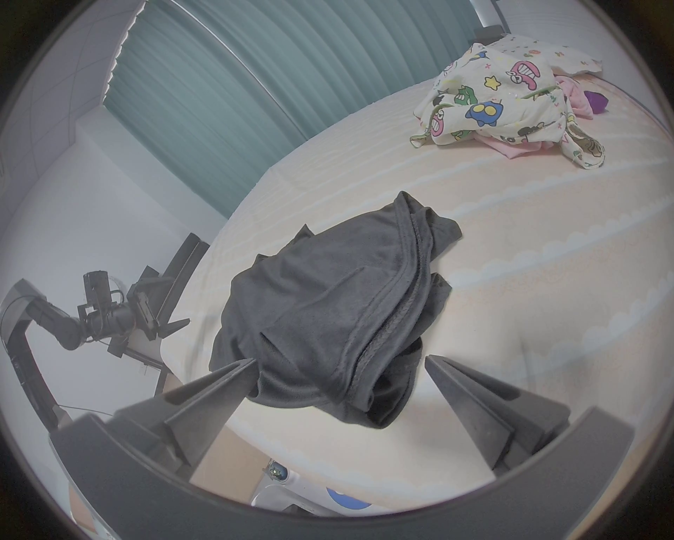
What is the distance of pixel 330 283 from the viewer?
0.18m

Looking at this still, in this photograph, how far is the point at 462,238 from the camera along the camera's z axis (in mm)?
147

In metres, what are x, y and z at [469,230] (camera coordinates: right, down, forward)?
(0.125, -0.037, 0.147)

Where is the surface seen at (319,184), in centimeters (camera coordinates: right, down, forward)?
(-4.0, -20.6, 41.3)

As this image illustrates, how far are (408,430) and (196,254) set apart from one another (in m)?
2.55

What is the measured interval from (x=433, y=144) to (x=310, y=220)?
26.0 centimetres

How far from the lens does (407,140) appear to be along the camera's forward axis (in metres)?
0.31

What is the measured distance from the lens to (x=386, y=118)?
0.49m

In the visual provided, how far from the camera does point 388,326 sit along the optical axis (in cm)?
11.6

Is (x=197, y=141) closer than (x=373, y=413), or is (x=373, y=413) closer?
(x=373, y=413)

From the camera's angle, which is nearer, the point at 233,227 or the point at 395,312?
the point at 395,312

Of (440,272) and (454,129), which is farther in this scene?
(454,129)

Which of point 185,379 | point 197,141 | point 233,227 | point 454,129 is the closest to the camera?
point 454,129

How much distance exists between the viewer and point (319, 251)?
0.21m

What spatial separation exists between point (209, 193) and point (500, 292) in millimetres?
2712

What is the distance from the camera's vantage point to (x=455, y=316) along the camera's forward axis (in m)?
0.12

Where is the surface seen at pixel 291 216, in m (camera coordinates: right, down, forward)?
(-0.101, -0.120, 0.393)

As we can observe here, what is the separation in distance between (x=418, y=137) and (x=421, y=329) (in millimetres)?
318

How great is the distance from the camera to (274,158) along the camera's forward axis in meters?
1.56

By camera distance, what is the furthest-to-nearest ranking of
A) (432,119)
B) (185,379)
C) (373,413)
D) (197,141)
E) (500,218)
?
(197,141) > (185,379) > (432,119) > (500,218) > (373,413)

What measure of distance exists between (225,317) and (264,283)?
9.6 centimetres

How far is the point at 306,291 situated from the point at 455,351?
5.73 inches

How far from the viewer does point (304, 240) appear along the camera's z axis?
0.25m
